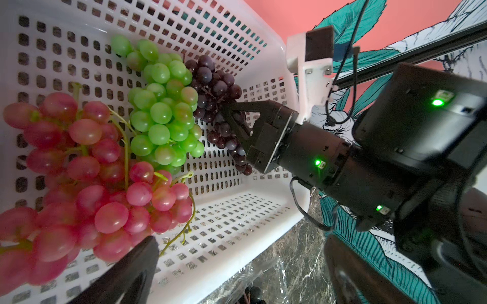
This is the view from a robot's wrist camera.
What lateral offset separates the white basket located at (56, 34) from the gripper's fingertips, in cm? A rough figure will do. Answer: Best guess: 17 centimeters left.
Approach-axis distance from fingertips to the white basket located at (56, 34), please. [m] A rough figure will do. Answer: 0.12 meters more.
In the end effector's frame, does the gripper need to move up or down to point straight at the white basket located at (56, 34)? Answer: It's up.
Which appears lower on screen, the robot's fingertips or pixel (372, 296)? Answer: Pixel (372, 296) is lower in the image.
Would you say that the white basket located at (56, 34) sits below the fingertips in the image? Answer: No.
